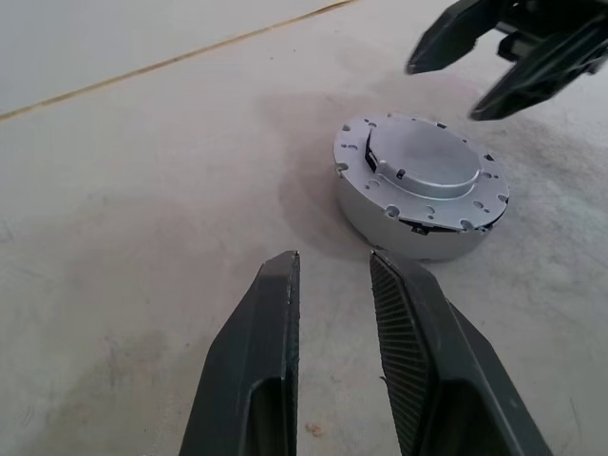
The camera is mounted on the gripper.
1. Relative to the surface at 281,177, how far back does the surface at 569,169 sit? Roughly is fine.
0.05 m behind.
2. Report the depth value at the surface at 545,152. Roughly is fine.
Estimated at 0.29 m.
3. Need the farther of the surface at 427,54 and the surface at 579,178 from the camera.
The surface at 579,178 is the more distant one.
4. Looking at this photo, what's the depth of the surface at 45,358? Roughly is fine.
Around 0.15 m.
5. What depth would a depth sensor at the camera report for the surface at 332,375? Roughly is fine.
About 0.16 m from the camera.
